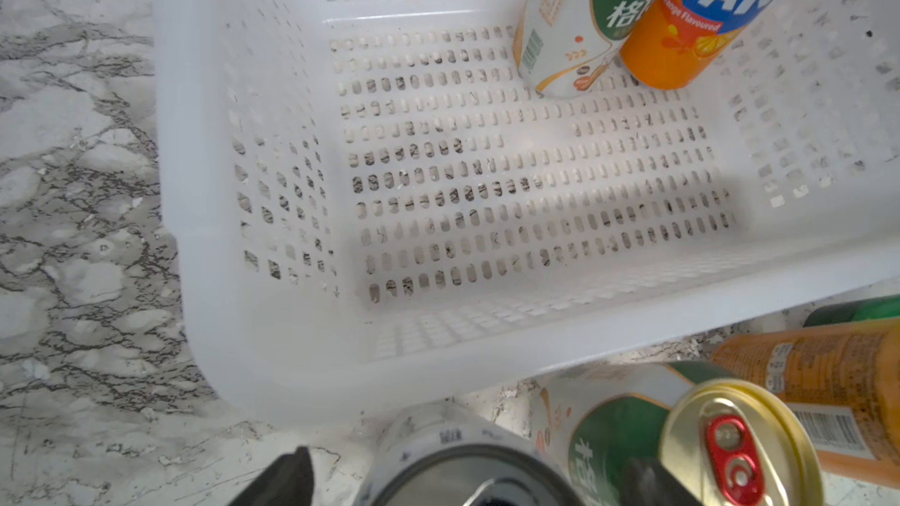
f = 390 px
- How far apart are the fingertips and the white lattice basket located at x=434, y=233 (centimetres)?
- 15 centimeters
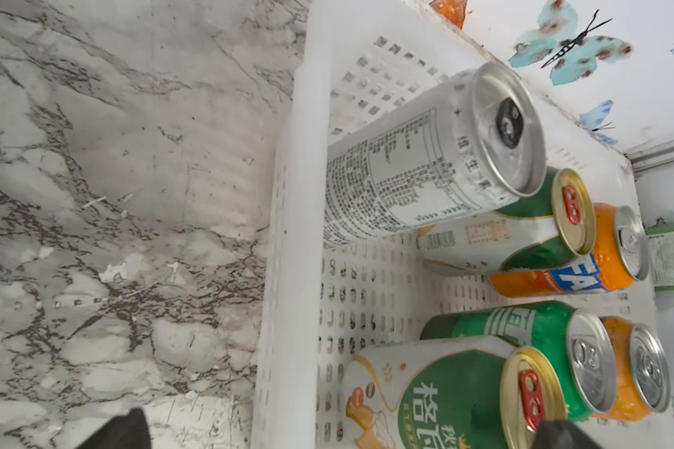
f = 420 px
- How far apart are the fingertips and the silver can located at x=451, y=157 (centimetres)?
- 10 centimeters
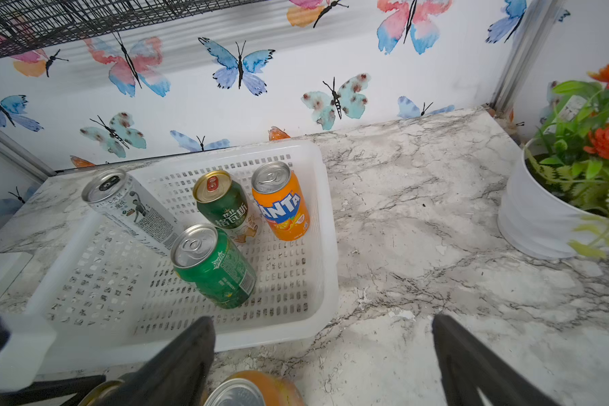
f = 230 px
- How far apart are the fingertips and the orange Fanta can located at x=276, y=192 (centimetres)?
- 20 centimeters
